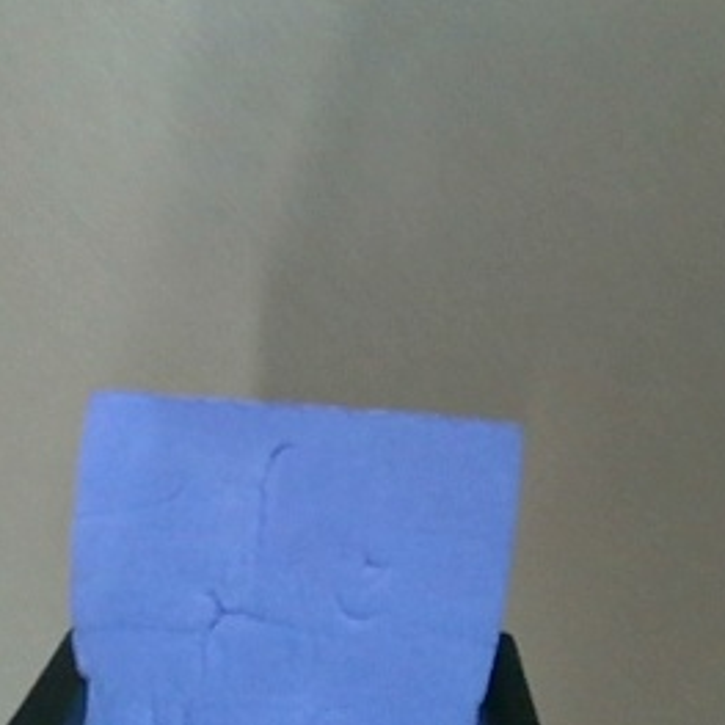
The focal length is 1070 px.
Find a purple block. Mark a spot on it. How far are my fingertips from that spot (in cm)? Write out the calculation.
Where the fingertips would meet: pixel (288, 719), depth ≈ 16.4 cm
Purple block: pixel (288, 566), depth ≈ 13.5 cm
Ahead = object depth - fingertip depth = 13.5 - 16.4 = -2.9 cm
Right of the fingertips ≈ 0.2 cm
Down from the fingertips ≈ -3.1 cm
Straight-line distance = √(ahead² + right² + down²) = √((-2.9)² + 0.2² + (-3.1)²) = 4.2 cm
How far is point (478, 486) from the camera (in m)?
0.14
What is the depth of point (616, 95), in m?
0.28
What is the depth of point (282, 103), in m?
0.27
